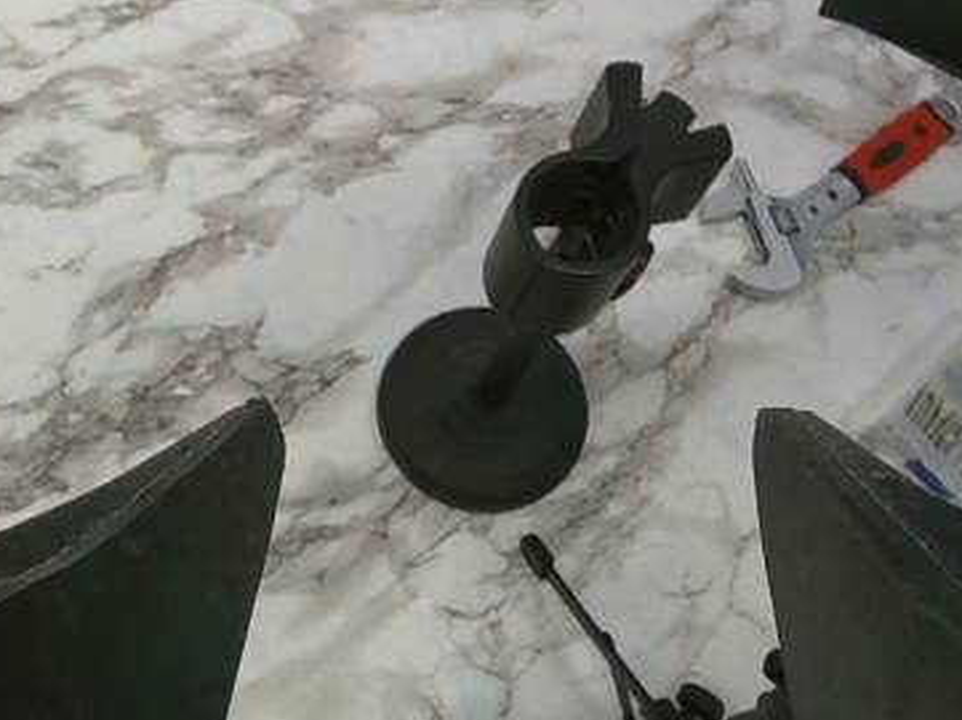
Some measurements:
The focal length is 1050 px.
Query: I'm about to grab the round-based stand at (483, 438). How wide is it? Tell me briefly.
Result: A grasp on the round-based stand at (483, 438) requires a jaw opening of about 0.107 m.
